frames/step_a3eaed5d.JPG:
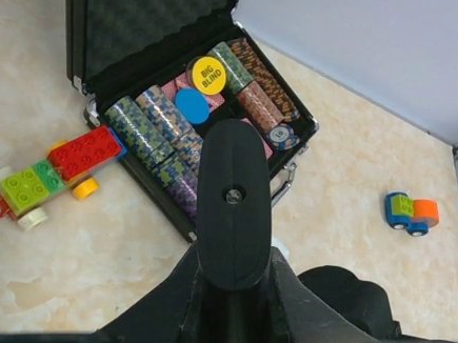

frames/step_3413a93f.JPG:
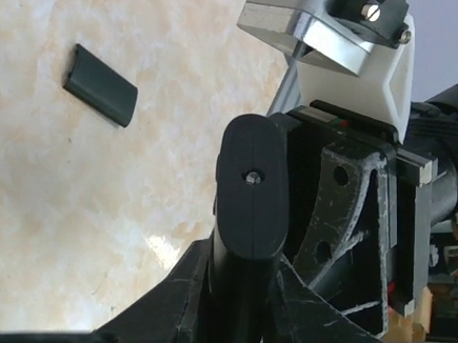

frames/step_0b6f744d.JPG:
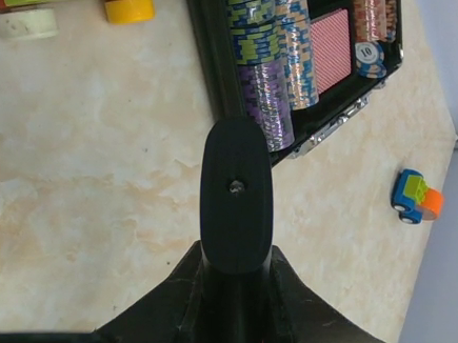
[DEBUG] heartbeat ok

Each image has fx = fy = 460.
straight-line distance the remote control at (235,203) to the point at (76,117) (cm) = 19.8
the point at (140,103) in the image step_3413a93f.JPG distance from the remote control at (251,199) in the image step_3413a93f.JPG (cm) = 33.2
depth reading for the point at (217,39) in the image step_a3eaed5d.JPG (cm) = 65.3
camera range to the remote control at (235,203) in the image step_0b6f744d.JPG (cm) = 9.3
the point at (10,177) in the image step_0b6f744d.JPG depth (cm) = 24.0
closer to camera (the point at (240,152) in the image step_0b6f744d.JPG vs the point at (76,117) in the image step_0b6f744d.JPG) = point at (240,152) in the image step_0b6f744d.JPG
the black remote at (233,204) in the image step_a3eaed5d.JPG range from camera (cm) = 9.2
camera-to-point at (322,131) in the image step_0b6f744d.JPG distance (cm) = 41.8
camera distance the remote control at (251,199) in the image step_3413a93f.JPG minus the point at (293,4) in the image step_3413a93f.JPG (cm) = -6.9
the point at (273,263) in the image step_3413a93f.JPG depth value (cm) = 8.7
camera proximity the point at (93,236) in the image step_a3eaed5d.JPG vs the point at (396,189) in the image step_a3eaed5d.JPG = point at (93,236) in the image step_a3eaed5d.JPG
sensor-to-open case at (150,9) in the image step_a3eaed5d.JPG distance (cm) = 51.2
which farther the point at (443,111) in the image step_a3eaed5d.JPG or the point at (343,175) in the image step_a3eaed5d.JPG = point at (443,111) in the image step_a3eaed5d.JPG
